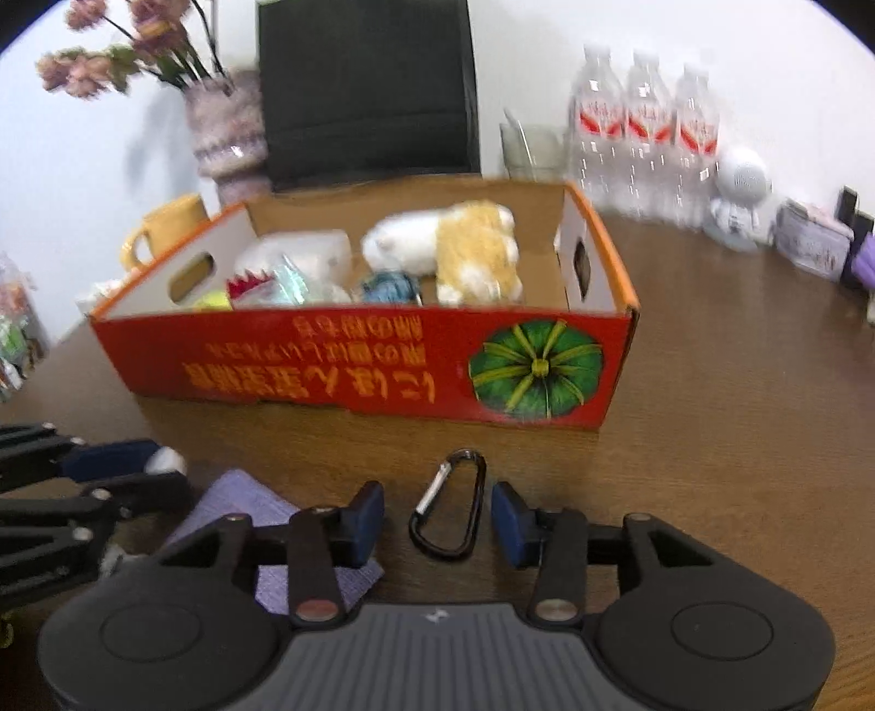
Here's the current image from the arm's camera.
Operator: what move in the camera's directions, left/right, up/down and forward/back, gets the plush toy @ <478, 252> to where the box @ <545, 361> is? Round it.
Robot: 1 inch to the right; 3 inches down; 3 inches back
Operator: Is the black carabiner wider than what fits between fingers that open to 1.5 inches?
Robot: no
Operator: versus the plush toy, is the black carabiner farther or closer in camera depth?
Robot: closer
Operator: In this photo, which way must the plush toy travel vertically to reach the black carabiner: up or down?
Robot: down
